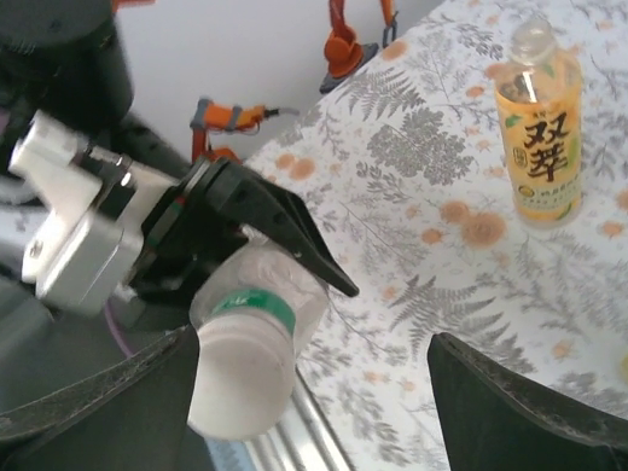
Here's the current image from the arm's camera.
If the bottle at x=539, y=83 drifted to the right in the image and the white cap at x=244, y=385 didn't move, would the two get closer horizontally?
No.
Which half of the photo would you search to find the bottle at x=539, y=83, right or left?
Right.
